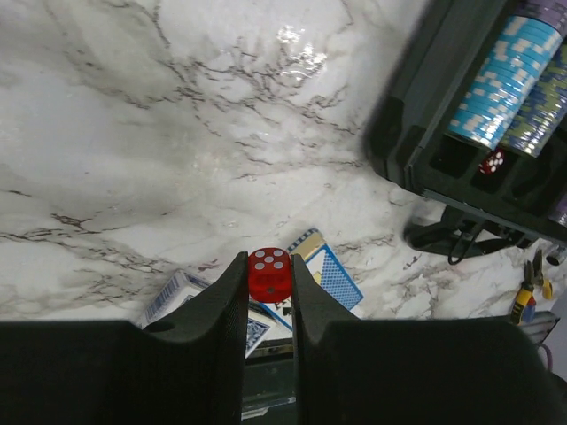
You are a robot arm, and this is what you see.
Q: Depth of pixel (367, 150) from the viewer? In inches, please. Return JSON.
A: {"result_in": 10.0}
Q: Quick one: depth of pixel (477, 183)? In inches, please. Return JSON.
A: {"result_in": 10.4}
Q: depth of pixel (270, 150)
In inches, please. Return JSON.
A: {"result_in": 8.6}
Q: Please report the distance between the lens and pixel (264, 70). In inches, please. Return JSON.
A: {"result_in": 7.5}
